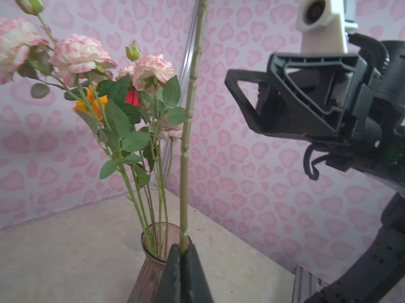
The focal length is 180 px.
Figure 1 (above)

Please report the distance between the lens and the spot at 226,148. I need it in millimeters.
854

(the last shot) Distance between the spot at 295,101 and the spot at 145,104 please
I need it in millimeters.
264

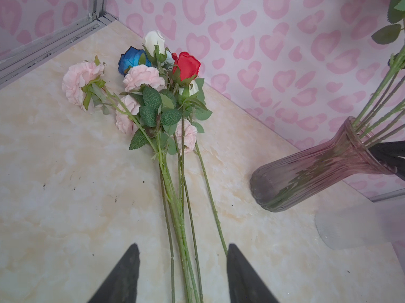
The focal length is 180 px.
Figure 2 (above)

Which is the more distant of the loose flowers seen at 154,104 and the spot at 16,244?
loose flowers seen at 154,104

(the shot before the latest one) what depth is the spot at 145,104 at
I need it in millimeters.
335

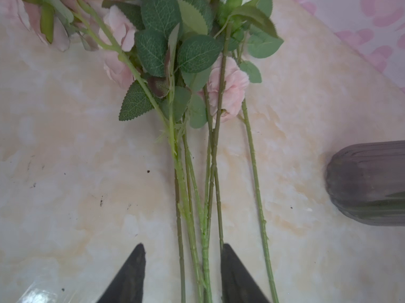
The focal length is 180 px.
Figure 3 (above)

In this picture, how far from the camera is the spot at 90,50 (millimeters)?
186

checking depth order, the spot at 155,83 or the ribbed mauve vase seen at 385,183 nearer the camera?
spot at 155,83

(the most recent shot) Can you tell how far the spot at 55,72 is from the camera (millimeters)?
168

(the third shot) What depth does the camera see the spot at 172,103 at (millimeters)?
159

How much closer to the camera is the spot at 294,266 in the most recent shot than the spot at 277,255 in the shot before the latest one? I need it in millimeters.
150

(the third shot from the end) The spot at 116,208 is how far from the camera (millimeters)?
684

